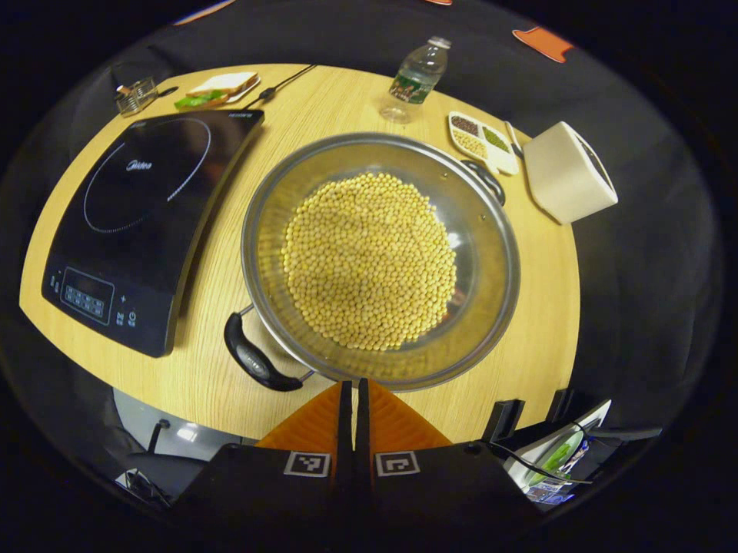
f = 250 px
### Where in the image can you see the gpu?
I don't see the gpu anywhere in the frame.

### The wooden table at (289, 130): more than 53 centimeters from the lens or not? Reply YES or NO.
NO

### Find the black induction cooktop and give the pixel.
(144, 223)

